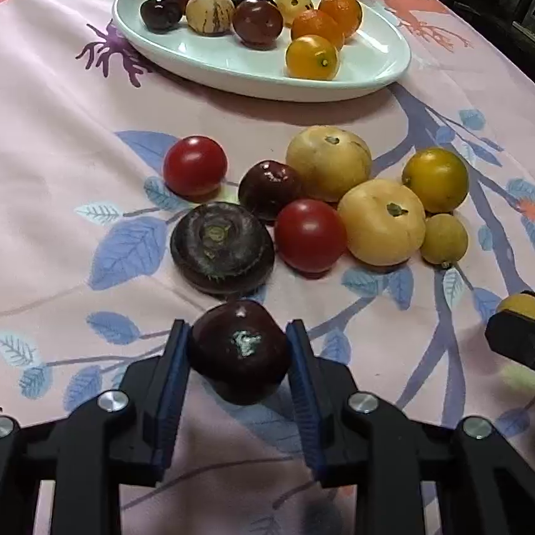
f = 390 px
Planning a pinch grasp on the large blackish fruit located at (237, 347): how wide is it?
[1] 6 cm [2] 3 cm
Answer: 2
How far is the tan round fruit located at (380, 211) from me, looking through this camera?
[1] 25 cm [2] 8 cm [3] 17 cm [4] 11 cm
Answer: 3
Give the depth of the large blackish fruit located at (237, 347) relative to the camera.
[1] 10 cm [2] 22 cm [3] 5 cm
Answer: 1
